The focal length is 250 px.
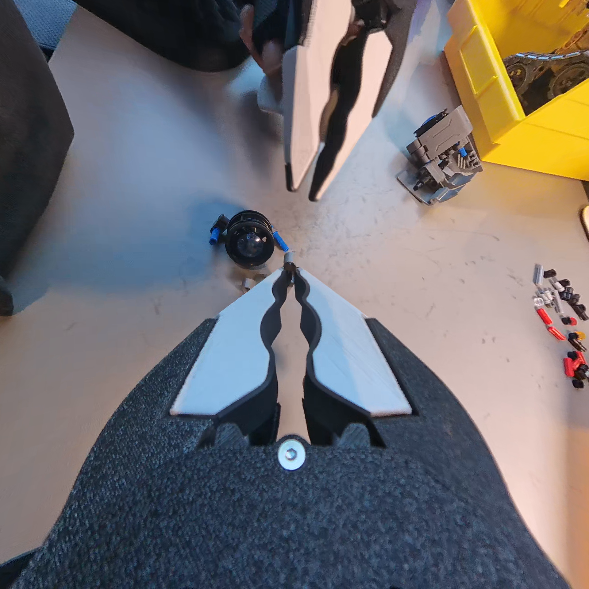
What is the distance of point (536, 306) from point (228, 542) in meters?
0.32

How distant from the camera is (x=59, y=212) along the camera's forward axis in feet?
0.50

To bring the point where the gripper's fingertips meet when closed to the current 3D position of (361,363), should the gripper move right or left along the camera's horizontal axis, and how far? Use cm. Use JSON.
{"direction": "right", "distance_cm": 2.1}

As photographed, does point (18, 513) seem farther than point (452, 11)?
No

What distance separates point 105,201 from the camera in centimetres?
16.2

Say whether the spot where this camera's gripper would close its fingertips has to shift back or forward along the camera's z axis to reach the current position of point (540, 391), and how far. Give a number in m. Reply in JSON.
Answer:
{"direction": "forward", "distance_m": 0.058}

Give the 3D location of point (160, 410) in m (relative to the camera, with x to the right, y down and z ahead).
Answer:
(-0.034, 0.030, 0.064)

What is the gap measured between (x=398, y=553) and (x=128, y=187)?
216mm

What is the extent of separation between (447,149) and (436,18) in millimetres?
287

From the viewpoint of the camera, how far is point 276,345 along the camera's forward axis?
6.48 inches

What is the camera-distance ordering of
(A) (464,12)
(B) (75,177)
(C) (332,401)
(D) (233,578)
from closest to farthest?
1. (D) (233,578)
2. (C) (332,401)
3. (B) (75,177)
4. (A) (464,12)

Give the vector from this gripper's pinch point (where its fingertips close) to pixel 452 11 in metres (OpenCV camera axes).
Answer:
(0.190, -0.327, 0.145)

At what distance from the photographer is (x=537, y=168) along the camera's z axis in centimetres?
29.9

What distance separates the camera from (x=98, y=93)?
183mm

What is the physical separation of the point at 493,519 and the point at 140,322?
16.6 centimetres

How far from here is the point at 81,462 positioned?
0.403 ft

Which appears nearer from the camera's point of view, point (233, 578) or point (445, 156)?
point (233, 578)

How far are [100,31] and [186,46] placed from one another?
6.8 cm

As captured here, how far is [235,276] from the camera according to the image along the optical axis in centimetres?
17.1

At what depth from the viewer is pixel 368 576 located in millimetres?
37

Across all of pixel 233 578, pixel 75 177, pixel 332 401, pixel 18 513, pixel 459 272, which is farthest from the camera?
pixel 459 272

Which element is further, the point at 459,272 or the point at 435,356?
the point at 459,272

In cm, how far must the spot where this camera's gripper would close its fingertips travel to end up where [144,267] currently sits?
9.5

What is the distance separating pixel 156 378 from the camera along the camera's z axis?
0.236 ft

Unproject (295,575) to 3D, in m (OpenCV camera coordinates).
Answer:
(0.000, 0.043, 0.038)

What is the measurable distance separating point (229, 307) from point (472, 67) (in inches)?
14.90

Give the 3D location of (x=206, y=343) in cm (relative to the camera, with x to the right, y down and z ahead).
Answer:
(-3.0, 1.7, 8.4)
